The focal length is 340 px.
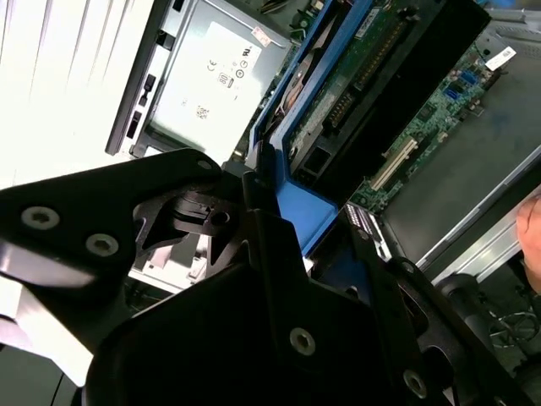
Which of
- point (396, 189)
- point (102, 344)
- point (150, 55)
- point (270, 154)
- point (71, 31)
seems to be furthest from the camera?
point (396, 189)

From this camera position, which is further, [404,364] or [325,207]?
[325,207]

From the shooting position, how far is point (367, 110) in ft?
0.378

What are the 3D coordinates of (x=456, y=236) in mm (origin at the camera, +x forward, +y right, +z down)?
(340, 191, 36)

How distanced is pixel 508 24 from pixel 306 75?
10.84 inches

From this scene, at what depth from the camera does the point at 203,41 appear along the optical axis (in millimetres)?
258

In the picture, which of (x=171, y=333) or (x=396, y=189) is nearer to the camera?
(x=171, y=333)

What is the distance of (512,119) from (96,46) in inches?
19.15

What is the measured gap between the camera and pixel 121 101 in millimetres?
270

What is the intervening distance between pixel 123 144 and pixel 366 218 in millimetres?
336

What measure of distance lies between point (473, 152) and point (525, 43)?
4.57 inches

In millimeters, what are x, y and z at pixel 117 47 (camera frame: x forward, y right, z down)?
(409, -188, -190)

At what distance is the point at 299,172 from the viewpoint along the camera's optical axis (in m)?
0.131

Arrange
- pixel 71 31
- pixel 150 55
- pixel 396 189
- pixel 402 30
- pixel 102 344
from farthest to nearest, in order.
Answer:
pixel 396 189 > pixel 71 31 > pixel 150 55 > pixel 402 30 > pixel 102 344

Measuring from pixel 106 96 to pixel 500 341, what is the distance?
86.57 inches

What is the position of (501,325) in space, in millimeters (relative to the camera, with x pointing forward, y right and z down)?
(1719, 1208, 645)

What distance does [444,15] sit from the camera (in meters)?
0.100

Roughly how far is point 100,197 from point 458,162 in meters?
0.419

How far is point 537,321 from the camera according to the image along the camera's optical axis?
67.28 inches

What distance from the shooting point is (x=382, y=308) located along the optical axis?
8.8 centimetres

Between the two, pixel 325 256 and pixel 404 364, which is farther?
pixel 325 256

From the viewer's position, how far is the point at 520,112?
0.347 meters

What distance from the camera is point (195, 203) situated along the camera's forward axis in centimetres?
10.5
